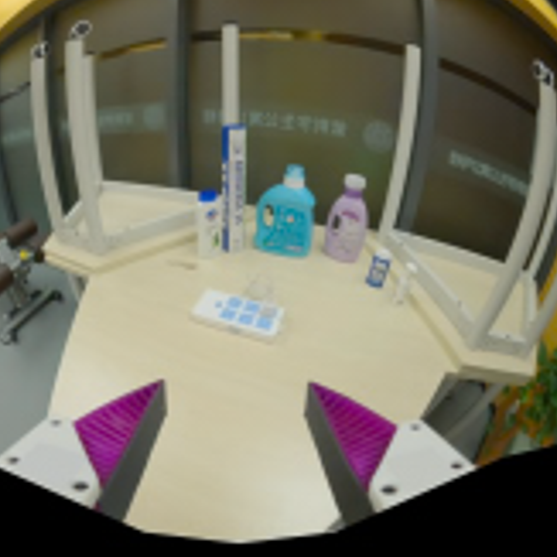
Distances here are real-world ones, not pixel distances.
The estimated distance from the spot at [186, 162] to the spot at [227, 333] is 91.0 centimetres.
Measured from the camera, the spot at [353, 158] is 108.7 centimetres away.
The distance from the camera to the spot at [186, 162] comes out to 123.2 centimetres.
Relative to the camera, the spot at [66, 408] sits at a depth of 43.2 centimetres.
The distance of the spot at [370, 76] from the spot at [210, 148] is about 74.7 centimetres.
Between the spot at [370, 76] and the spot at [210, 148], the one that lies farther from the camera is the spot at [210, 148].
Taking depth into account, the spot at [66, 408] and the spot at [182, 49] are 129.4 centimetres apart.
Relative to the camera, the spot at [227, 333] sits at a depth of 66.7 centimetres.
